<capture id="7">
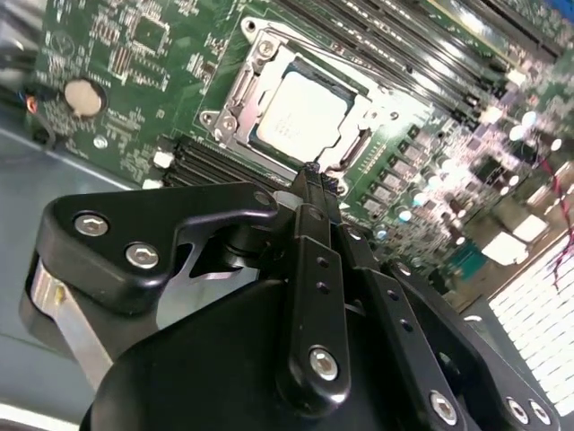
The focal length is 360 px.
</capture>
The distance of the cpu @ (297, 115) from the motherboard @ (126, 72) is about 99 mm.
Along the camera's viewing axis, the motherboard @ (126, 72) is 197 mm out.
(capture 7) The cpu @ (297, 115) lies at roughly 200 mm from the camera.
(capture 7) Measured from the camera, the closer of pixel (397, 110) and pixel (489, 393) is pixel (489, 393).
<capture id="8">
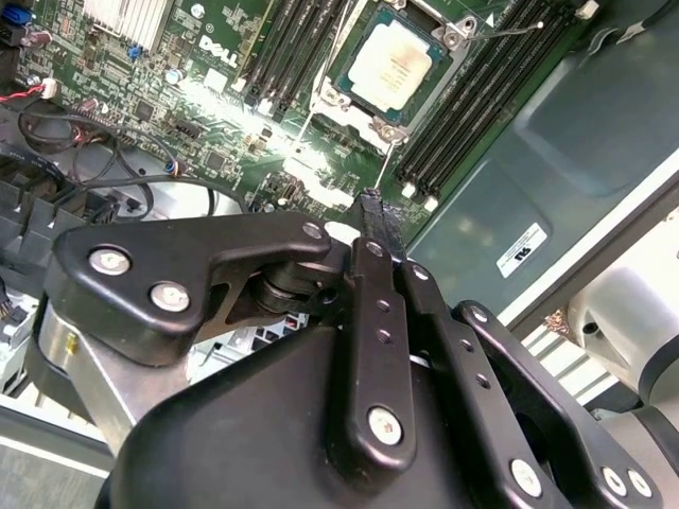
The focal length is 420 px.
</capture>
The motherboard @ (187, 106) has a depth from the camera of 292 mm.
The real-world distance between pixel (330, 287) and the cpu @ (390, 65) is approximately 202 mm.
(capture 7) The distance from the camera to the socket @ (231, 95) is 197 mm.
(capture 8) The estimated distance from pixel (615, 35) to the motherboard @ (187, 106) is 268 mm.
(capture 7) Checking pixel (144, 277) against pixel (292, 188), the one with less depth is pixel (144, 277).
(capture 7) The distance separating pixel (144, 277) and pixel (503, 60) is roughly 188 mm.
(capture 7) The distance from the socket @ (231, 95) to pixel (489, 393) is 176 mm.
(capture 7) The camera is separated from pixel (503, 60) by 170 mm.
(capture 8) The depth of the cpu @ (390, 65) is 266 mm.
